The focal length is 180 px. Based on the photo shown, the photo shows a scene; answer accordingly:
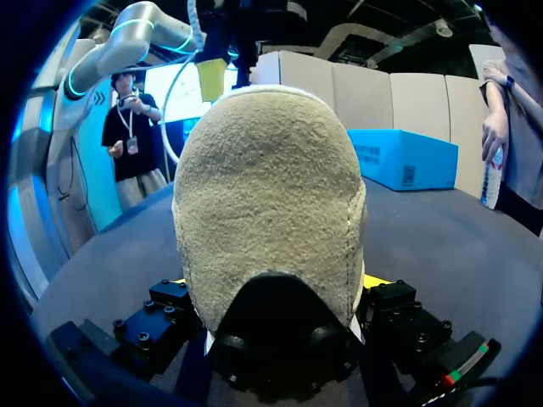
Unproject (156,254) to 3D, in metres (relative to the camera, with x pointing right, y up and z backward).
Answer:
(-0.151, -0.055, -0.168)

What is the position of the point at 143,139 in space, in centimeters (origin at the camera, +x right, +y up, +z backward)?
(-96.4, 47.9, -88.3)

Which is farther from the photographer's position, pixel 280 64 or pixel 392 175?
pixel 280 64

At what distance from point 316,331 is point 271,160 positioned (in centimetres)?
5.5

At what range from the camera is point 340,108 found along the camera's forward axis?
178.7 centimetres

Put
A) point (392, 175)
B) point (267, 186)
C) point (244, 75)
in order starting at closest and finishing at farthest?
point (267, 186) → point (244, 75) → point (392, 175)

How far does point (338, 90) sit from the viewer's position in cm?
170.0

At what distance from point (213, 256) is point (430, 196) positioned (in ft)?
1.49

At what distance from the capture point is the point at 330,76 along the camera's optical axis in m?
1.64

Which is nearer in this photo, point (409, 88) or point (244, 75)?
point (244, 75)

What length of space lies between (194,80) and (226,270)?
6.594 ft

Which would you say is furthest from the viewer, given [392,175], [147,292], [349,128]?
[349,128]

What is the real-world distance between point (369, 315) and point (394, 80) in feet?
8.89

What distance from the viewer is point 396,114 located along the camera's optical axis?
69.00 inches

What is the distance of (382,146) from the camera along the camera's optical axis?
37.3 cm

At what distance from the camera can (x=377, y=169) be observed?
411mm

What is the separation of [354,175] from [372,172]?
0.45 metres

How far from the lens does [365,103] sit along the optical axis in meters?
1.75

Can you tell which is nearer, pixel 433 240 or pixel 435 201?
pixel 433 240

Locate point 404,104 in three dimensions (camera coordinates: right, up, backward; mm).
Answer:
(1540, 1326, -1595)

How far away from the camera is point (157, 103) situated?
1170 millimetres

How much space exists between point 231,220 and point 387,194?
14.55 inches

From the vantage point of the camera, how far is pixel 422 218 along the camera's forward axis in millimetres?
221
